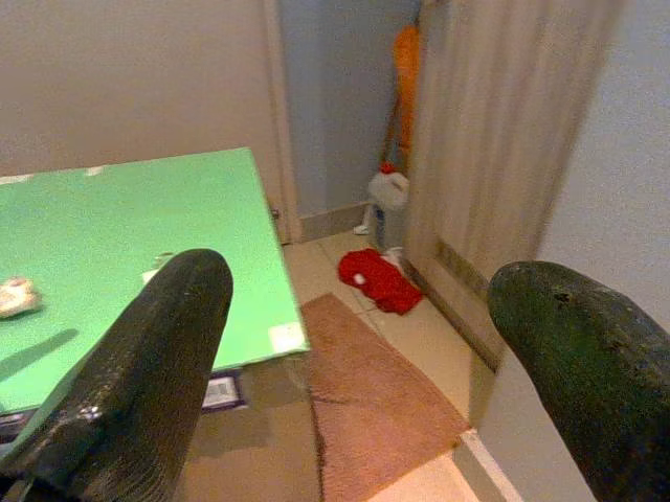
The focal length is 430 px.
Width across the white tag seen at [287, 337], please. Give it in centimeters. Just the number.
2.6

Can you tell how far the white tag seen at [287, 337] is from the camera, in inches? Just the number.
13.7

